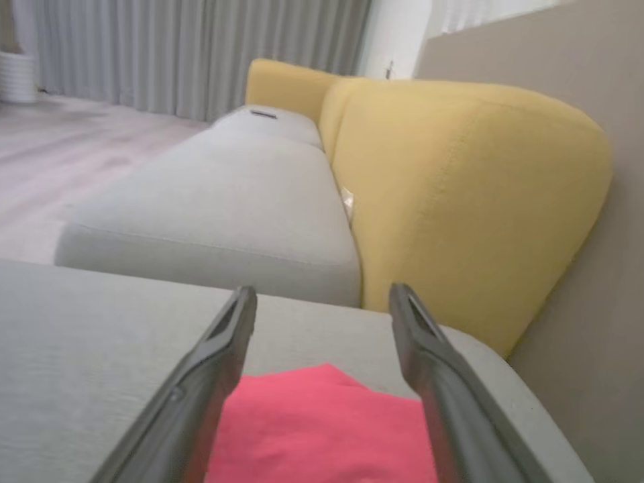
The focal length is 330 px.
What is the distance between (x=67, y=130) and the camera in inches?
88.36

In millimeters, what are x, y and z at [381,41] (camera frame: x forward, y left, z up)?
(2488, -428, 1445)

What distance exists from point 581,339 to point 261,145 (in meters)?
1.077

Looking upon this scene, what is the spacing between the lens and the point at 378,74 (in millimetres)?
2433

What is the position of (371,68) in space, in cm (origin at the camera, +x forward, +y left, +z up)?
(272.2, -39.0, 136.6)

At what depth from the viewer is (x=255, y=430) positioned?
0.597 feet

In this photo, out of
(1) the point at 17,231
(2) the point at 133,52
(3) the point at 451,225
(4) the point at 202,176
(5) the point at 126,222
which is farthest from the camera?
(2) the point at 133,52

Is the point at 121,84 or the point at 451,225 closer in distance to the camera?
the point at 451,225

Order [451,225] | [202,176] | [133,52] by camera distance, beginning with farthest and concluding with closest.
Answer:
[133,52], [202,176], [451,225]

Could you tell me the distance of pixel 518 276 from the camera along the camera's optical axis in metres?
0.546

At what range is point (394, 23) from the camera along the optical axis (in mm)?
2178

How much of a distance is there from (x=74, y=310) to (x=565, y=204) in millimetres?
645

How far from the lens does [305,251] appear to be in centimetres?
61.9

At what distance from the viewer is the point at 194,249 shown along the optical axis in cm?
57.1

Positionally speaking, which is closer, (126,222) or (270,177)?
(126,222)

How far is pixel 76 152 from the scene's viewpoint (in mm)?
1886

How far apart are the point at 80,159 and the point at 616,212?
2233mm

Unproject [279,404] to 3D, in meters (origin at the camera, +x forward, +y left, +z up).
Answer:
(0.193, 0.026, -0.099)

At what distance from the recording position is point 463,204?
49.3 cm

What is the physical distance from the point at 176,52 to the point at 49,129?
1.577m

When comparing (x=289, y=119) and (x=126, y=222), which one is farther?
(x=289, y=119)

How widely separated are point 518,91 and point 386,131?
0.292 meters

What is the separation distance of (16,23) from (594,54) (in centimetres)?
387.7
